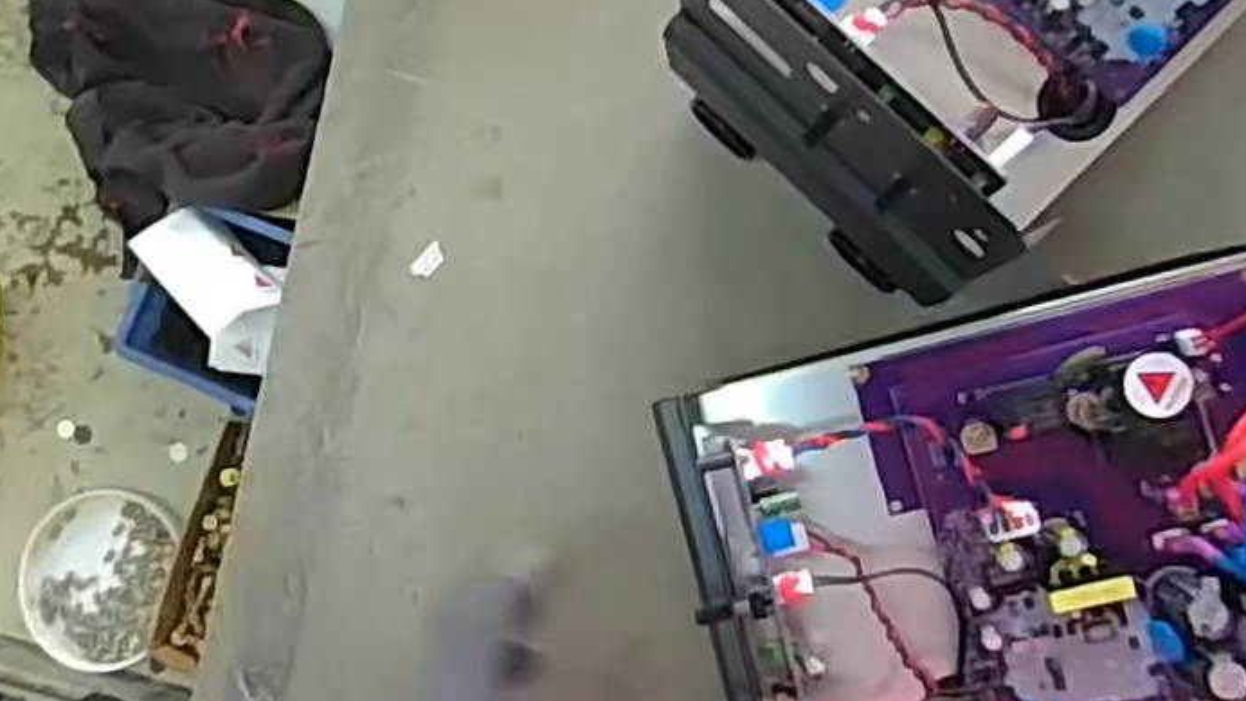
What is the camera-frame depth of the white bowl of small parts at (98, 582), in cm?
67.0
